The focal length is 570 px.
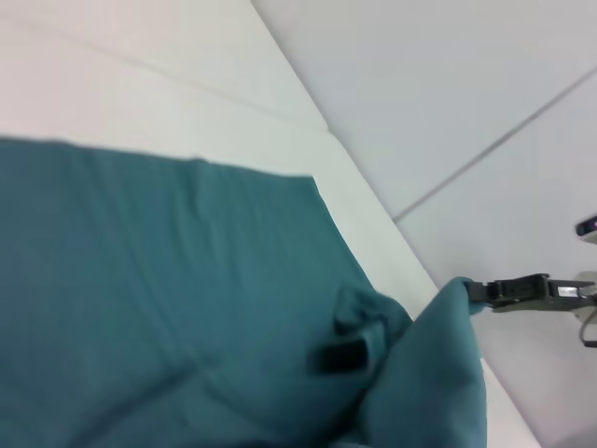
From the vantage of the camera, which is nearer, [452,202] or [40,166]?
[40,166]

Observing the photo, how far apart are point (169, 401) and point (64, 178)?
0.526 feet

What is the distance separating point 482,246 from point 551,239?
0.095 meters

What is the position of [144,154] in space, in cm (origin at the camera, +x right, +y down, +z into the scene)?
(-12.1, -5.9, 46.4)

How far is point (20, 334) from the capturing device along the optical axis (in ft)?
0.916

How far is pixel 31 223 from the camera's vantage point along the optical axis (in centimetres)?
33.1

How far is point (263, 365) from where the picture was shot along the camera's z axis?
41.7cm

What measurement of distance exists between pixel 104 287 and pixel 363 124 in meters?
0.680

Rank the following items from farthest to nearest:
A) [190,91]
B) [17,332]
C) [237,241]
[190,91] > [237,241] > [17,332]

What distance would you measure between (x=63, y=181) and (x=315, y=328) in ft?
0.810

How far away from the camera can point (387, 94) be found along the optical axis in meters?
0.927

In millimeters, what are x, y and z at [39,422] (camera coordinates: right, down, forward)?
(-113, 88, 258)

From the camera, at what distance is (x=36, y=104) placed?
0.397 m

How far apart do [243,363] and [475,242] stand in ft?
1.859

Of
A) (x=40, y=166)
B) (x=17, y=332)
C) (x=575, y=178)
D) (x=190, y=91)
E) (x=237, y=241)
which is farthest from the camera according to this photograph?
(x=575, y=178)

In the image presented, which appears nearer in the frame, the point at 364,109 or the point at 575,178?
the point at 575,178

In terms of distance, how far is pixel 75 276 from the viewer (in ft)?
1.090

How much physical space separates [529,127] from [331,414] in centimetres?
57.5

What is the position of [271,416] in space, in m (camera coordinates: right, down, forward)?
(-0.014, 0.129, 0.388)

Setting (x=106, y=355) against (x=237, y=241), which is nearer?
(x=106, y=355)

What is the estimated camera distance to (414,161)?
90.9cm

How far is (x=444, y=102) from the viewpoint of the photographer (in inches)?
34.83

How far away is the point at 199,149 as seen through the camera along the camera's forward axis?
0.544 metres
